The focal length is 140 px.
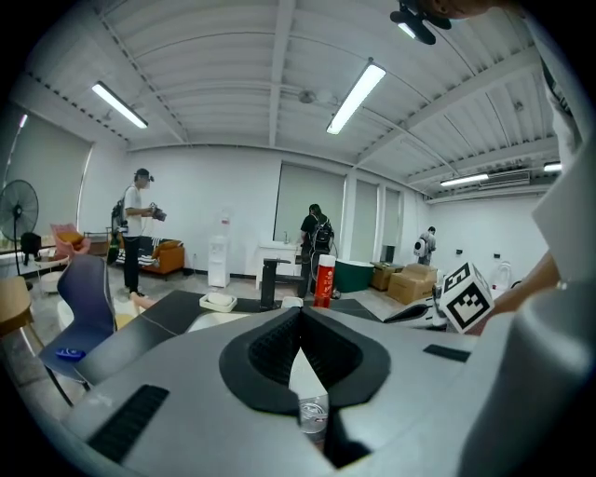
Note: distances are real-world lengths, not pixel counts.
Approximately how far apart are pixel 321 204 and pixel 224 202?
206.3 cm

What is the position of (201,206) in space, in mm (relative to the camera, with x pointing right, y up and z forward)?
(-1946, 636, 2446)

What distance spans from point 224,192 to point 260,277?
70.81 inches

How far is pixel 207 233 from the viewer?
2.491 metres

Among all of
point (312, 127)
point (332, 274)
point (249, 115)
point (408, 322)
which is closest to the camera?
point (408, 322)

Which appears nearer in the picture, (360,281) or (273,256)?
(273,256)

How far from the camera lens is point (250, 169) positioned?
264.4cm

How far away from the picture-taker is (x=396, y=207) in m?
3.584

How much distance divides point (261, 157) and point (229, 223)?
5.148ft

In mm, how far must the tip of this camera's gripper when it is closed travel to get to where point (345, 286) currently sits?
2697

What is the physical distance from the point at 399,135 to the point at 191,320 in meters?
2.993

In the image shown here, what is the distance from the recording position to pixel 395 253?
3.655 meters

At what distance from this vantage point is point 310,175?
3.038m

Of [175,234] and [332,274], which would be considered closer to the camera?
[332,274]

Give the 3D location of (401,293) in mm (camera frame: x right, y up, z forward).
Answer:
(1847, -1007, 2116)

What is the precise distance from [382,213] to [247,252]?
11.076 feet

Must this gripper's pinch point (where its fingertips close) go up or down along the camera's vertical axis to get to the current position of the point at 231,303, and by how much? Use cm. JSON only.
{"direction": "down", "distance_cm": 17.8}

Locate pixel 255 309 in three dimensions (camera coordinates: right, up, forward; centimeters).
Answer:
(-15.8, -25.9, 46.5)

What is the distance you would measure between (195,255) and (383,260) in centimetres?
474.3

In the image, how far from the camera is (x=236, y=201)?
2616 mm

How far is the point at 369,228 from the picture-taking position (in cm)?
340.4

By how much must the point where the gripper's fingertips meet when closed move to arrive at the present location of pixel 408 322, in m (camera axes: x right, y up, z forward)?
(0.181, -0.093, 0.076)

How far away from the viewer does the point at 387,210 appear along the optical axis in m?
3.508

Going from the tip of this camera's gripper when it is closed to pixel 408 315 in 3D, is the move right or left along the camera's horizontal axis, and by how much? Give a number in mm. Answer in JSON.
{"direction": "right", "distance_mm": 210}

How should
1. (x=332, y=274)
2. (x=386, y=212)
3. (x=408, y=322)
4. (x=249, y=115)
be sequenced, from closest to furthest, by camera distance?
(x=408, y=322) → (x=332, y=274) → (x=249, y=115) → (x=386, y=212)

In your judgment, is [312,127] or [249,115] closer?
[249,115]

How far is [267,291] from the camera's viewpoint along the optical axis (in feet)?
1.558
